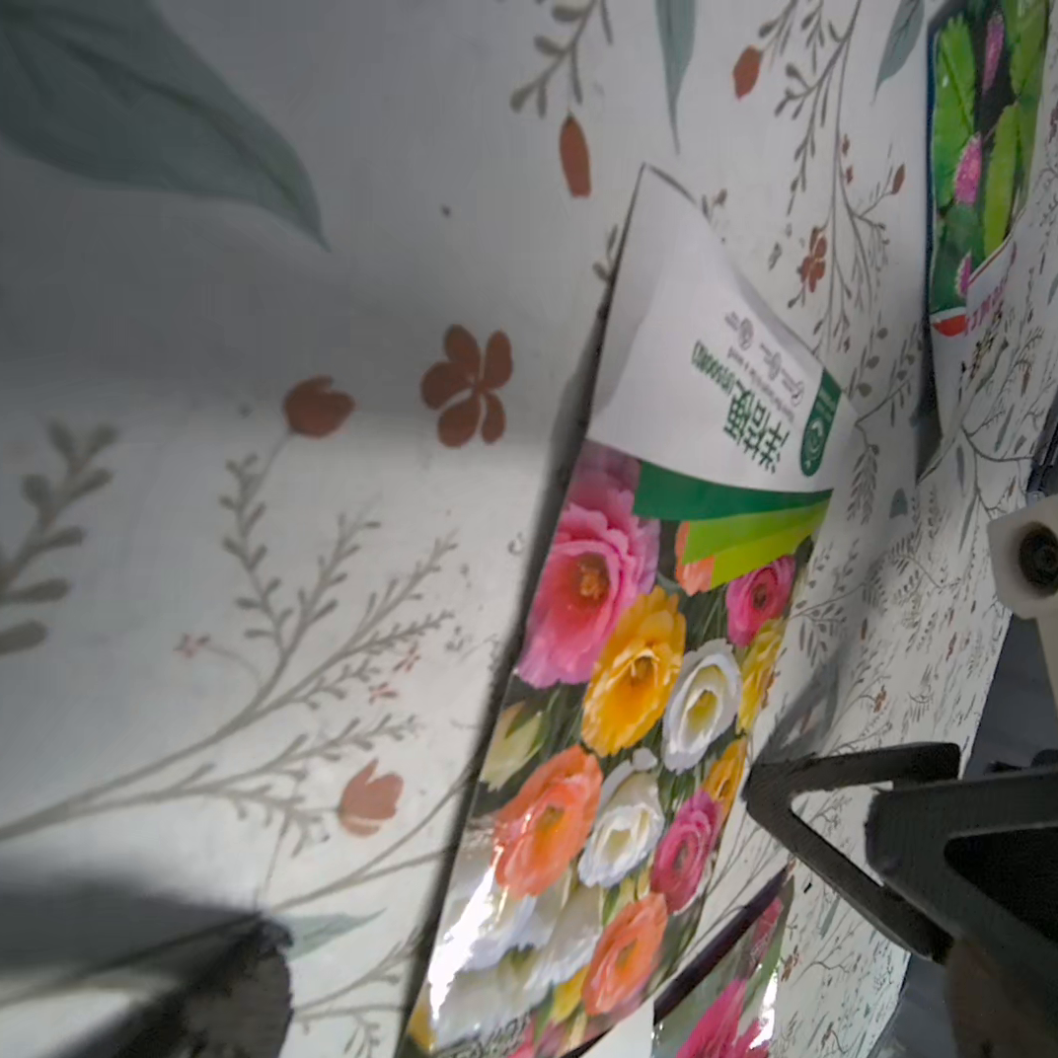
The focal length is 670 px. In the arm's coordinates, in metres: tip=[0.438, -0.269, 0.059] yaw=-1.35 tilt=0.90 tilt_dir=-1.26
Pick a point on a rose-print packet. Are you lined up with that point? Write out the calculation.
Rose-print packet: at (705, 479)
Spot straight below the gripper: (436, 843)
Gap right in the image ≈ 0.077 m
Gap up in the image ≈ 0.046 m
Image right, in the arm's axes = (cos(yaw), sin(yaw)) = (cos(-1.35), sin(-1.35)) = (0.219, -0.976)
Image up, in the arm's axes = (-sin(yaw), cos(yaw)) = (0.976, 0.219)
Move = gap right × image right + gap up × image up = 0.077 × (0.219, -0.976) + 0.046 × (0.976, 0.219) = (0.062, -0.065) m
Target = tip + move = (0.438, -0.269) + (0.062, -0.065) = (0.500, -0.334) m
Length of the move = √(0.062² + (-0.065)²) = 0.090 m
Lined up (within 0.02 m)? 0.090 ≥ 0.02, so no
